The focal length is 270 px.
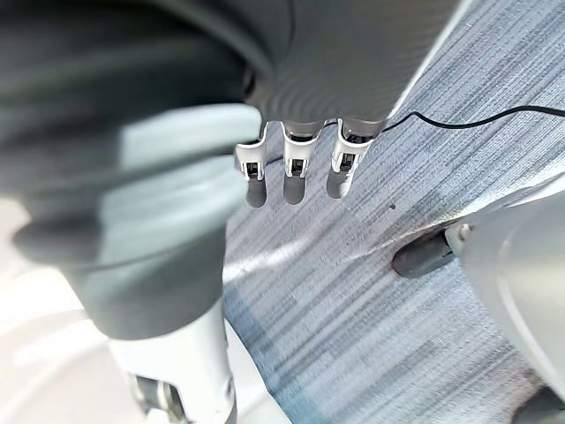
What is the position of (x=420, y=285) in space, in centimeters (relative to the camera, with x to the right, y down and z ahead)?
(28.8, 12.6, 53.1)

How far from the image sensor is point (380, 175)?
0.58 metres

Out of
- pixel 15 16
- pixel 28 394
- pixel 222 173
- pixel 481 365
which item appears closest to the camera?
pixel 15 16

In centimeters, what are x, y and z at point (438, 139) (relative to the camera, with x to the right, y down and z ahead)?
(33.0, -16.9, 54.1)

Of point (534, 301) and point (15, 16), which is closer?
point (15, 16)

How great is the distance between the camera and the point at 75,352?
0.40m

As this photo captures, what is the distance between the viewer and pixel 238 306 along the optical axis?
2.246 ft

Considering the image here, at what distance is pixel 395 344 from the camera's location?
53.8 centimetres

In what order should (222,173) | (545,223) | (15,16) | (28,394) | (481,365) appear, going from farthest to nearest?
(481,365) → (28,394) → (545,223) → (222,173) → (15,16)

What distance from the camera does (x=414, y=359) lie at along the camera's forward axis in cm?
52.3

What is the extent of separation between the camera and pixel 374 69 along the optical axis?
0.231 ft

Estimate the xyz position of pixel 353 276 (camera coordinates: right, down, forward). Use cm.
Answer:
(16.9, 11.7, 58.1)

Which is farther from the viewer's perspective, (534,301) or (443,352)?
(443,352)

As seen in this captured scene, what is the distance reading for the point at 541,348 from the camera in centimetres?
18.4

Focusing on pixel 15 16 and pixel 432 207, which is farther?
pixel 432 207

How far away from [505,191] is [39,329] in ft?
2.72

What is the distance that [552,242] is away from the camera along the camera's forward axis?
170 millimetres

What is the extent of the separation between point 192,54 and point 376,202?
1.899 feet

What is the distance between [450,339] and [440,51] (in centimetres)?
58.2

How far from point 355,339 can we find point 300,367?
0.14 metres

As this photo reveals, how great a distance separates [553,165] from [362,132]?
1.904 feet

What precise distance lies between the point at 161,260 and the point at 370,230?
0.56 m

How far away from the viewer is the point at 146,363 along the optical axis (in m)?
0.08
